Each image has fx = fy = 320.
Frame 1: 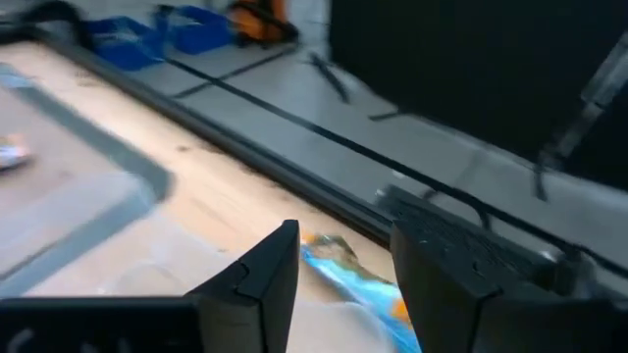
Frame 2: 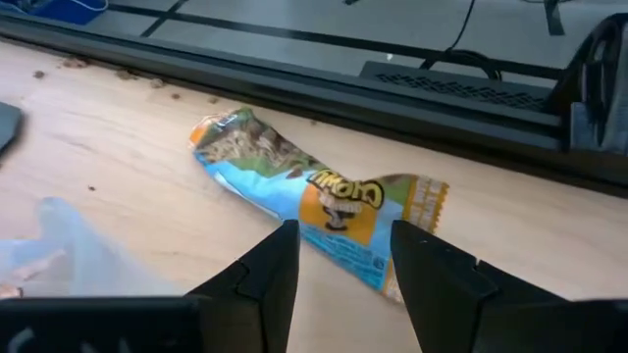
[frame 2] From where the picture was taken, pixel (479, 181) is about fourteen centimetres away.
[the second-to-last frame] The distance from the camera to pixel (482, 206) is one hundred forty-six centimetres.
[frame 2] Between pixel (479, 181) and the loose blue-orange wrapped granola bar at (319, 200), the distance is seven centimetres.
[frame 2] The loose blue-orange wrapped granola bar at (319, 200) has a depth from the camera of twelve centimetres.
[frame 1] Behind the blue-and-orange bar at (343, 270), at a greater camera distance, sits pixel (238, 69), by two hundred fifteen centimetres.
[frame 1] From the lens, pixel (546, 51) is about one hundred forty-three centimetres away.
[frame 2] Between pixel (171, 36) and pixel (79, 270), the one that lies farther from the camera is pixel (171, 36).
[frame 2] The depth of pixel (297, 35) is one hundred sixty-four centimetres.
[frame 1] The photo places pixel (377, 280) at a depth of twenty-three centimetres.
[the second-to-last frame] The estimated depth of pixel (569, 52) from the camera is one hundred thirty-seven centimetres.
